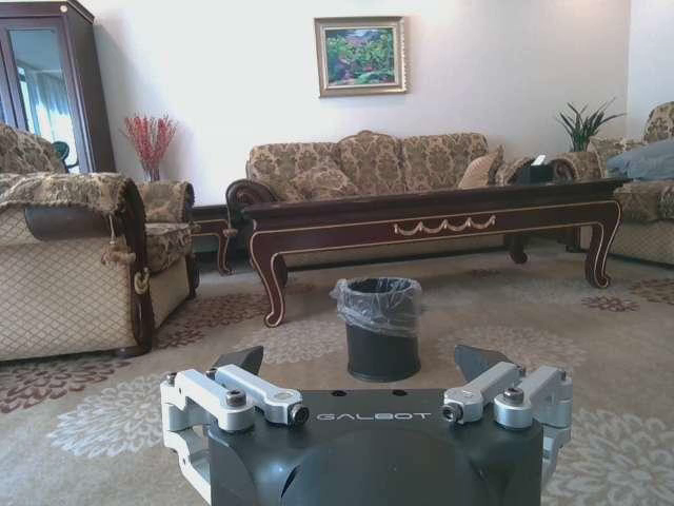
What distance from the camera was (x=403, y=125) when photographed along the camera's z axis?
3776 millimetres

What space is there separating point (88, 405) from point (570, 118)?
425.9cm

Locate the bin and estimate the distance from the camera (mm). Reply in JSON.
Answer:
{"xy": [379, 330], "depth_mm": 1144}

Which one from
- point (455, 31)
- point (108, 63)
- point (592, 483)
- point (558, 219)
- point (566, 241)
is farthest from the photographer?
point (455, 31)

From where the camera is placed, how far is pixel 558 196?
71.97 inches

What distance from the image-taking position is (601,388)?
1.06 m

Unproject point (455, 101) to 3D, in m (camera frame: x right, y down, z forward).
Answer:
(1.066, -1.438, 3.792)

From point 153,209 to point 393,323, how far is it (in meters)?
1.57

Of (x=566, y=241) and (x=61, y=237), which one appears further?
(x=566, y=241)

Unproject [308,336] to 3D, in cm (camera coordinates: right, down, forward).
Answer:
(-12.0, 30.2, 161.7)

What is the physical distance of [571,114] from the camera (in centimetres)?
394.4

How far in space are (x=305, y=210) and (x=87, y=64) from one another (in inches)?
106.45

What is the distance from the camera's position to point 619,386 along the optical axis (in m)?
1.06

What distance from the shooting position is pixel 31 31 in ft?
9.71

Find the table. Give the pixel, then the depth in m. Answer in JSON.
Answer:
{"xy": [442, 211], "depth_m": 1.780}

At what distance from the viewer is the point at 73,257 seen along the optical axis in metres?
1.44

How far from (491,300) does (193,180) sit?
2692mm

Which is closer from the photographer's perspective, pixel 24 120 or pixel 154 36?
pixel 24 120

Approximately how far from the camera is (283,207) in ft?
5.29
